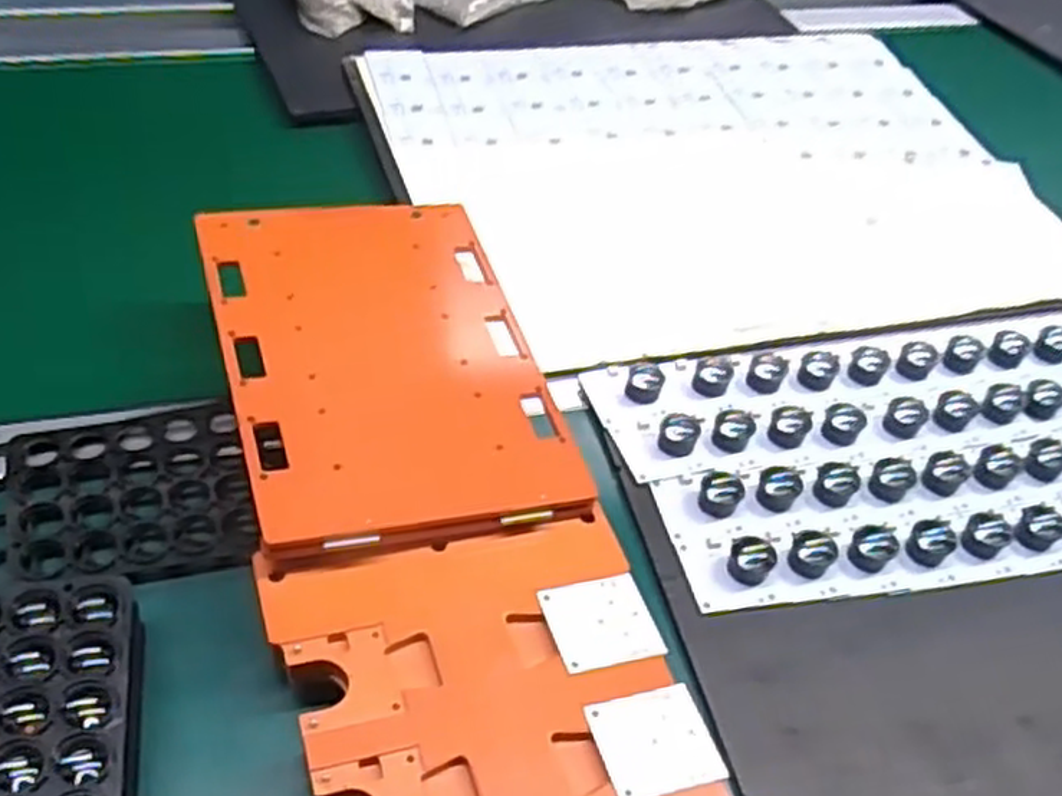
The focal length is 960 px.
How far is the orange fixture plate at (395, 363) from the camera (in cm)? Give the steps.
Edge pixels: (359, 206), (430, 541)
Actual size ≈ 17.9 cm
Size in pixels = sqrt((430 - 359)^2 + (541 - 206)^2) = 342 px
Distance = focal length * actual size / size in pixels = 960 * 17.9 / 342 = 50.2 cm
